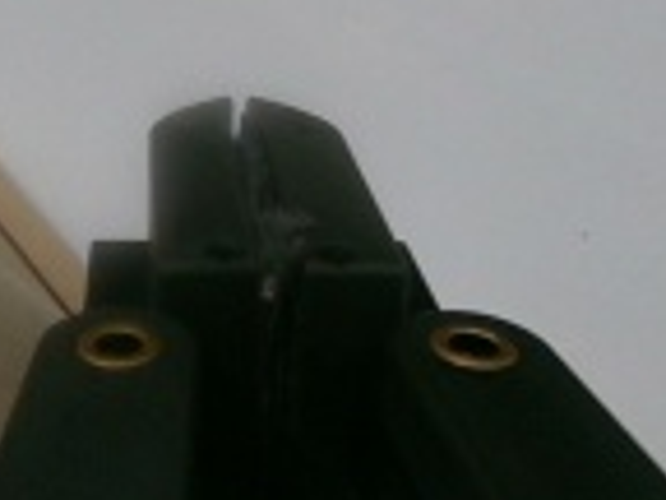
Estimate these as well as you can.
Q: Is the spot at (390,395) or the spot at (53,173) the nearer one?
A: The spot at (390,395), I think.
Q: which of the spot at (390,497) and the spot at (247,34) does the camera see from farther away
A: The spot at (247,34).
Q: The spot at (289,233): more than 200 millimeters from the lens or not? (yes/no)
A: no
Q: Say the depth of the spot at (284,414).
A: 84 millimeters, roughly.
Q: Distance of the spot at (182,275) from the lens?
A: Maybe 78 millimeters.
